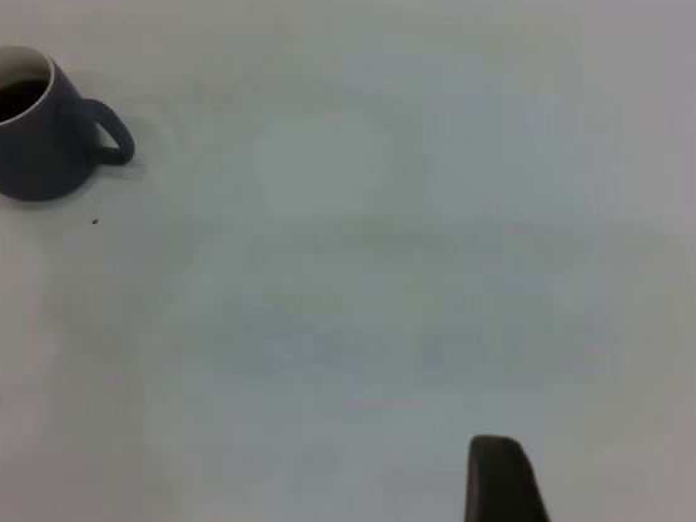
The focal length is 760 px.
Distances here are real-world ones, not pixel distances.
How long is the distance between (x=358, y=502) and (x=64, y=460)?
0.622 ft

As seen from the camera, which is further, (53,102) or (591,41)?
(591,41)

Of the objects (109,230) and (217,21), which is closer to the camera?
(109,230)

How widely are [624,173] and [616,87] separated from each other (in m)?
0.089

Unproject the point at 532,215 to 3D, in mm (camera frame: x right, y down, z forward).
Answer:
(138, -34, 573)

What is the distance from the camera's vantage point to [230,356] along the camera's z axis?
0.519 metres

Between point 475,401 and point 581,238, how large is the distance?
0.153m

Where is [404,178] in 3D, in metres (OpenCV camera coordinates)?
(0.044, -0.064, 0.595)

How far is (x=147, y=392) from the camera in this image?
1.664 feet

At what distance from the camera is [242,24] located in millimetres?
688

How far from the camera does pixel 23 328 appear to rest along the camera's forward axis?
53.4 cm

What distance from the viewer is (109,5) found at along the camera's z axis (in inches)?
27.70

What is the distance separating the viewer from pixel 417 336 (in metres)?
0.524

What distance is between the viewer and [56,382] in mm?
512

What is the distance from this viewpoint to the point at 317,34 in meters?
0.679

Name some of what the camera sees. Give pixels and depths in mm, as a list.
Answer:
- cup [21, 129]: 516 mm

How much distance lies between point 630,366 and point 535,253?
0.336 ft

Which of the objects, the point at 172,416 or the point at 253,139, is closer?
the point at 172,416
